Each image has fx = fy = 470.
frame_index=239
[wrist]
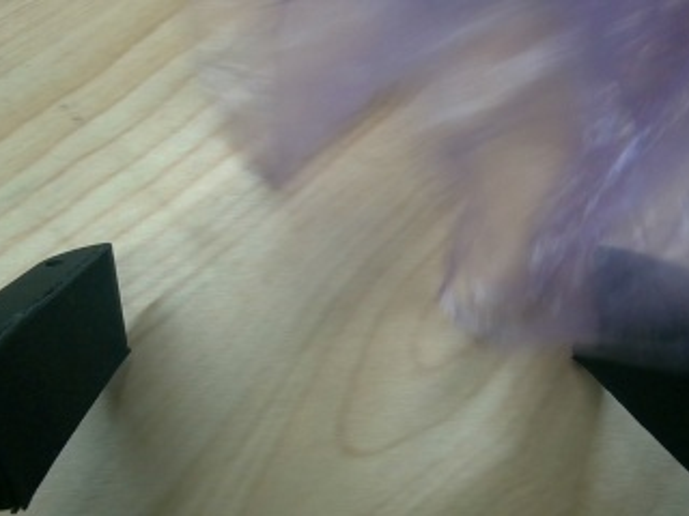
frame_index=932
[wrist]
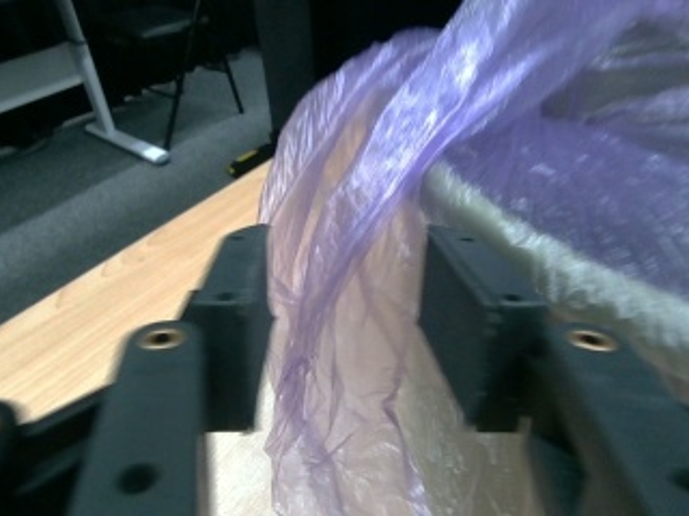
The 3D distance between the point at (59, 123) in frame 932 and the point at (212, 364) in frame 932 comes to 2.28 meters.
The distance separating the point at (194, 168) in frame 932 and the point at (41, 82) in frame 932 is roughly 0.64 meters.
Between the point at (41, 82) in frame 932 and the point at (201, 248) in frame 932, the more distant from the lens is the point at (41, 82) in frame 932.
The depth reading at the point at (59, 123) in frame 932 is 1.91 meters.
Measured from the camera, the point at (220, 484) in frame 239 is 0.09 meters away.
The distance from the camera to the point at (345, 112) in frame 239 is 0.12 meters.
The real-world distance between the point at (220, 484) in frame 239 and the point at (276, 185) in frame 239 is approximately 0.07 meters.
